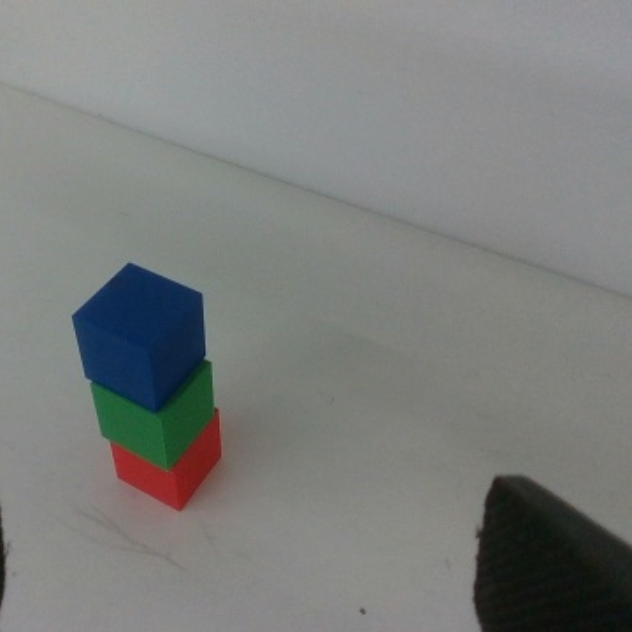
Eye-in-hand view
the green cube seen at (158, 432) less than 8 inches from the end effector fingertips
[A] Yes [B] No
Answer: [B] No
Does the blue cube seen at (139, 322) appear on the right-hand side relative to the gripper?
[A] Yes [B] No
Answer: [B] No
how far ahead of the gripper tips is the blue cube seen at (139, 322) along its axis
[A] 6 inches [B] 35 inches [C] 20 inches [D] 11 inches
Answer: [D] 11 inches
